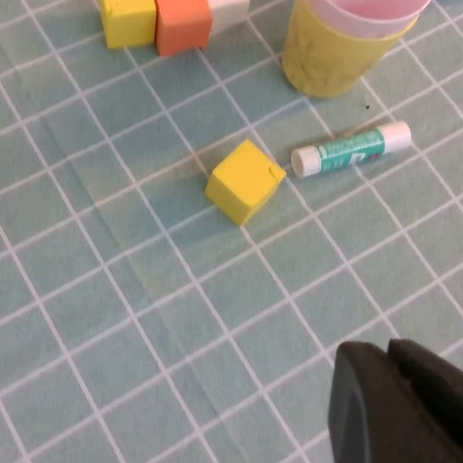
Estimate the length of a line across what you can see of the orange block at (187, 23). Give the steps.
Actual size ≈ 3.9 cm
Edges: (156, 24), (211, 23)
Size in the image = √((211 − 156)² + (24 − 23)²) = 55 px
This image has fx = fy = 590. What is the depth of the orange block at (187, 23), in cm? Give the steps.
Distance = focal length × actual size ÷ size in the image = 590 × 3.9 ÷ 55 = 41.8 cm
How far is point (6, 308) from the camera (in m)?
0.380
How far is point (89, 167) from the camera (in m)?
0.414
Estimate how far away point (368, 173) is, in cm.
42.5
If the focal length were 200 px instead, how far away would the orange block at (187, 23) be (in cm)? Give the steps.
Distance = focal length × actual size ÷ size in the image = 200 × 3.9 ÷ 55 = 14.2 cm
